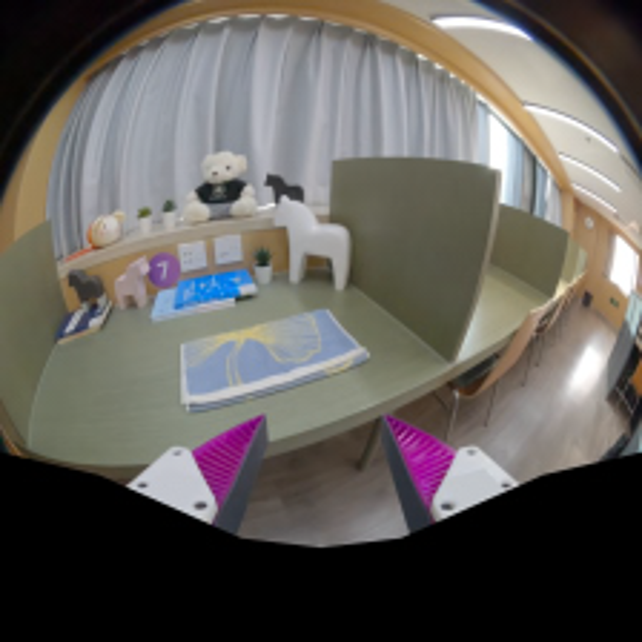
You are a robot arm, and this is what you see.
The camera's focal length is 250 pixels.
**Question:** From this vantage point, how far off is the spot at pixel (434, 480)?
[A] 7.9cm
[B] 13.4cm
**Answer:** [A] 7.9cm

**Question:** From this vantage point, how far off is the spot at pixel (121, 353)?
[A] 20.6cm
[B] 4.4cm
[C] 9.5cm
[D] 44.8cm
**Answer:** [D] 44.8cm

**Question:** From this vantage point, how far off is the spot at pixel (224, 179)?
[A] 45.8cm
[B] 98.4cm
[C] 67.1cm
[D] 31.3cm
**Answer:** [C] 67.1cm

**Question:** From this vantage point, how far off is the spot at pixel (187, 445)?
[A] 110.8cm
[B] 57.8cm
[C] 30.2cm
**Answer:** [C] 30.2cm

